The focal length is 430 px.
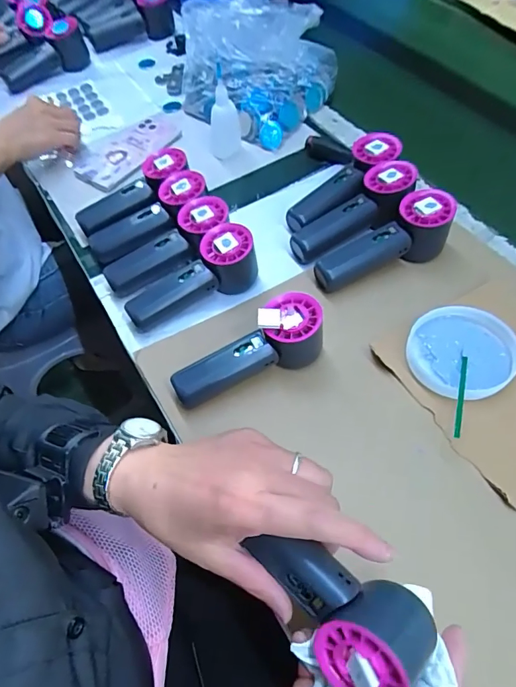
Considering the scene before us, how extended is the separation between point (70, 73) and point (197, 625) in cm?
93.0

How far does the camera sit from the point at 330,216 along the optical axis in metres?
0.541

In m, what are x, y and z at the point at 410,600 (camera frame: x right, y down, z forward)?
(0.093, 0.159, 0.232)

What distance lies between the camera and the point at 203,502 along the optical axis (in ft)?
0.754

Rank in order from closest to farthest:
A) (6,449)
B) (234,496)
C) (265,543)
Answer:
(234,496) < (265,543) < (6,449)

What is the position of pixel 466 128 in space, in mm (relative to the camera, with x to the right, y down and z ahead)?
(324, -307, 765)

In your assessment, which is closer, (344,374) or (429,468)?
(429,468)

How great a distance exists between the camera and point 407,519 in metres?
0.340

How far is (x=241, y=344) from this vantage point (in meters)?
0.420

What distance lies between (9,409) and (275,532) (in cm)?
23.4

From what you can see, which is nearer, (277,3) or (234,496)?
(234,496)

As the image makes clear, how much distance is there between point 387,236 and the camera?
1.650 ft

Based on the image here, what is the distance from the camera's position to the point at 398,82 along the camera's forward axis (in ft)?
2.725

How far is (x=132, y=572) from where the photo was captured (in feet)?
1.127

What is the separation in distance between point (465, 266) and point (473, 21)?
0.655 meters

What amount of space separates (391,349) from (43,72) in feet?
2.700

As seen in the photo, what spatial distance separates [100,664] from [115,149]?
690 millimetres

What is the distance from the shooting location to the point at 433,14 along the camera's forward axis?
1008 mm

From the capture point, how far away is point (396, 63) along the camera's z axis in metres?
0.867

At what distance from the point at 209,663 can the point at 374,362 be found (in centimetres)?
33.3

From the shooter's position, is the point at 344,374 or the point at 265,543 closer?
the point at 265,543

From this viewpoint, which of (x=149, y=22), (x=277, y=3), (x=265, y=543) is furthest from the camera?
(x=149, y=22)

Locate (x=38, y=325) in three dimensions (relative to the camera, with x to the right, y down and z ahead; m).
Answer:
(-0.406, -0.013, 0.814)
